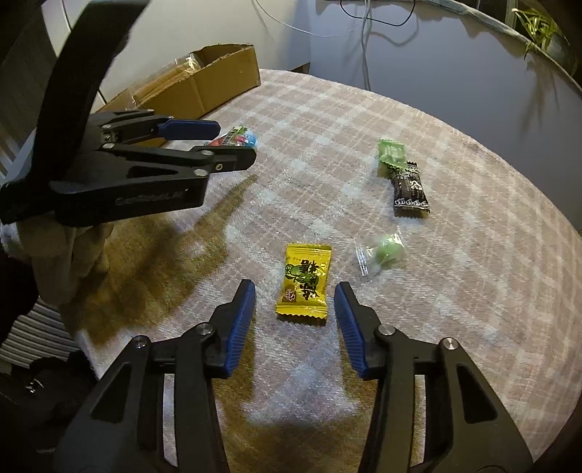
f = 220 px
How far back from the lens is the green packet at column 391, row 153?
17.1 cm.

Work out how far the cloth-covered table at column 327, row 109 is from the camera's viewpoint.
21.7 cm.

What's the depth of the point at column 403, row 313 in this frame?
11.3 cm.

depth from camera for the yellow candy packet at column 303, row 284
12.1 cm.

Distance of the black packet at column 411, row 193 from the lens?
14.3 cm.

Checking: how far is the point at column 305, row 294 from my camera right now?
11.8 cm.

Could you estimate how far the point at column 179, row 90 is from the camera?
18.9 cm.

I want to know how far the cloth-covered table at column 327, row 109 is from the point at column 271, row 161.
9.8 cm.

